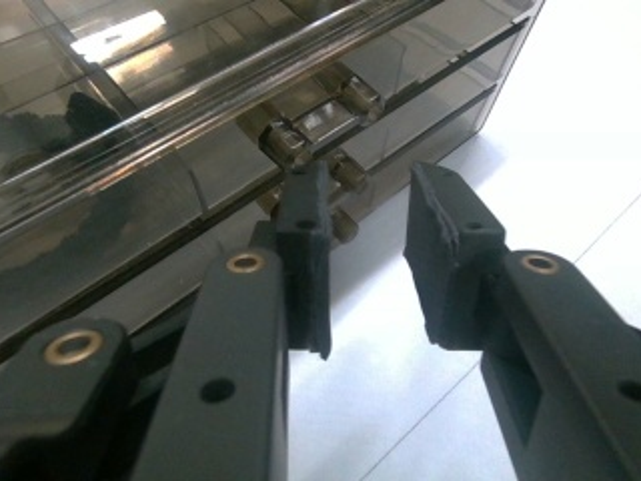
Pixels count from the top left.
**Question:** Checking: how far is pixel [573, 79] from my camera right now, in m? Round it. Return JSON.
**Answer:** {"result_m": 0.25}

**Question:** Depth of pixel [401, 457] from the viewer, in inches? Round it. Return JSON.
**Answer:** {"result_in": 6}

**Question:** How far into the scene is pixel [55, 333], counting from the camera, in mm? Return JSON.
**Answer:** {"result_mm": 66}

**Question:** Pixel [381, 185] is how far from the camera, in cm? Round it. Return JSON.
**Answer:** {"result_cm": 19}

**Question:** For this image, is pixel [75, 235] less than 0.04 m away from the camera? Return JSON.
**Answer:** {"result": false}

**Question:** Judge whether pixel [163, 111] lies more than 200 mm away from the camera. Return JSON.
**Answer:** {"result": false}

